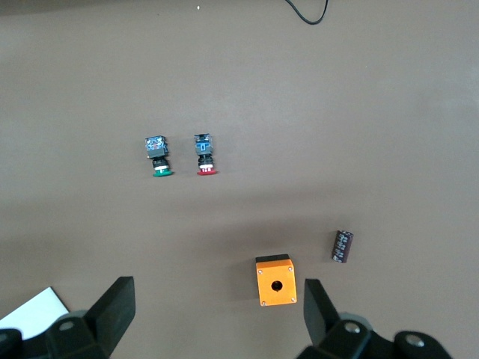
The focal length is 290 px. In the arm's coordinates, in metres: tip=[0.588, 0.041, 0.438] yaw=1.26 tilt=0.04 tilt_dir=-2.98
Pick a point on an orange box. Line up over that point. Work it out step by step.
Orange box: pixel (275, 269)
Going straight down, the gripper lands at: (238, 192)
Offset right in the image ≈ 0.070 m
Offset up in the image ≈ -0.145 m
Image right, in the arm's axes = (cos(yaw), sin(yaw)) = (cos(1.26), sin(1.26)) = (0.306, 0.952)
Image up, in the arm's axes = (-sin(yaw), cos(yaw)) = (-0.952, 0.306)
Move = offset right × image right + offset up × image up = 0.070 × (0.306, 0.952) + (-0.145) × (-0.952, 0.306) = (0.159, 0.022) m
Target = tip + move = (0.588, 0.041) + (0.159, 0.022) = (0.747, 0.063) m
Distance to move = √(0.159² + 0.022²) = 0.161 m
Lined up already (within 0.02 m)? 0.161 ≥ 0.02, so no
